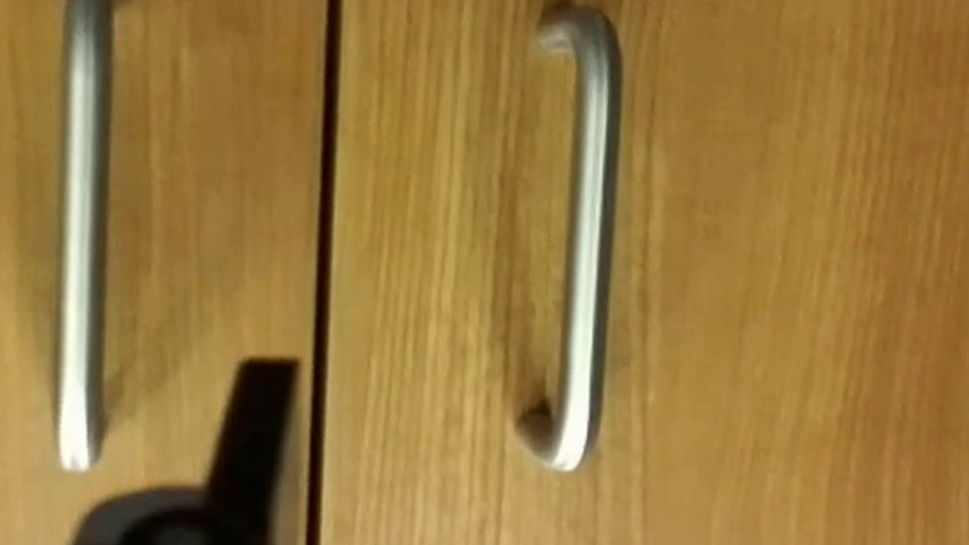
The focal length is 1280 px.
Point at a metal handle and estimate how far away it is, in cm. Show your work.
Position in the image: (577, 35)
Edge pixels: (559, 470), (582, 8)
Apparent span = √((582 − 559)² + (470 − 8)²) = 463 px
Real span ≈ 10.0 cm
Depth = focal length × real span / apparent span = 1280 × 10.0 / 463 = 27.6 cm
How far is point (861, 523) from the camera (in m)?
0.326
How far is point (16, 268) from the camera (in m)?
0.281
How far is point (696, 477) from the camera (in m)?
0.315
